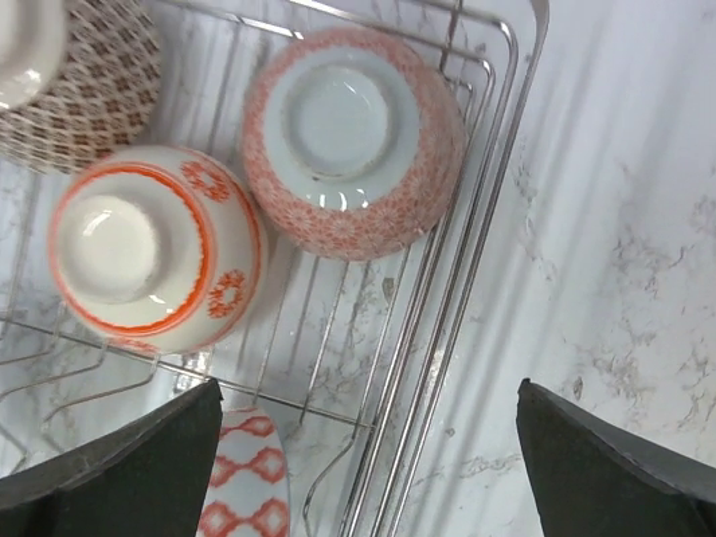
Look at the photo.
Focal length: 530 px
For the pink-flowered bowl seen at (353, 141), the width is 10.3 cm.
Looking through the camera, the pink-flowered bowl seen at (353, 141) is about 22.2 cm away.
